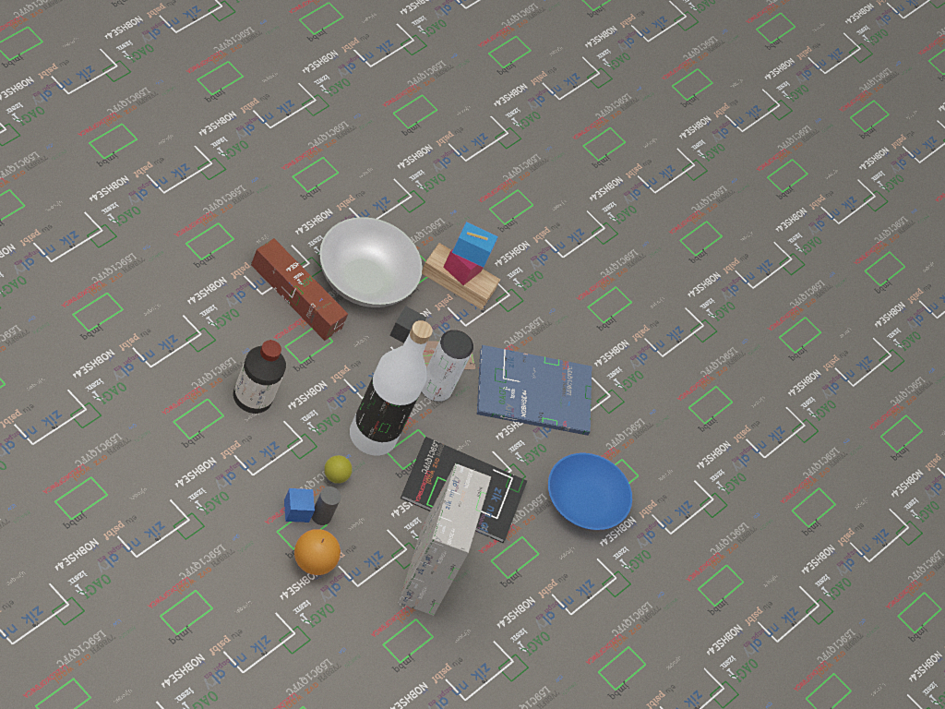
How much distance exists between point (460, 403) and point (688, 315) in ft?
1.506

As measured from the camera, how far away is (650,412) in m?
4.498

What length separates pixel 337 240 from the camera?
4.484 metres

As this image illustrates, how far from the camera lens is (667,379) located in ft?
14.904

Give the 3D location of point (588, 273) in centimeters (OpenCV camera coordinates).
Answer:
(19.1, -13.3, 461.7)

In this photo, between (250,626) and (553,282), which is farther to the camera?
(553,282)

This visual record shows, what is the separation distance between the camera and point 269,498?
13.838 ft

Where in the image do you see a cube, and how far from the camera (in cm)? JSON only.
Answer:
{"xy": [405, 323], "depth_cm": 441.4}

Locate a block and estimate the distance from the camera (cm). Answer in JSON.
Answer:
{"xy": [299, 505], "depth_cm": 418.3}

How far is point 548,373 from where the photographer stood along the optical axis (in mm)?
4471

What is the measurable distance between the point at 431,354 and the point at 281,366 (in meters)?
0.314

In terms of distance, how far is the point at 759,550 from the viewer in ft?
14.465

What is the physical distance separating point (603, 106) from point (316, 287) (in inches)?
28.11

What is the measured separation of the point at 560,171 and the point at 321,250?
0.504m

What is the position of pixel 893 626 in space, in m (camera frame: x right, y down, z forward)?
(0.663, 0.428, 4.400)

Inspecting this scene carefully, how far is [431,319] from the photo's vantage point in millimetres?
4480

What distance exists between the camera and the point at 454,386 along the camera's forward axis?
4374 mm

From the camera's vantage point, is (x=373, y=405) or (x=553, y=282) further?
(x=553, y=282)

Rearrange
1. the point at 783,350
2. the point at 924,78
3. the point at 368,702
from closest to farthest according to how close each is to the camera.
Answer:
1. the point at 368,702
2. the point at 783,350
3. the point at 924,78
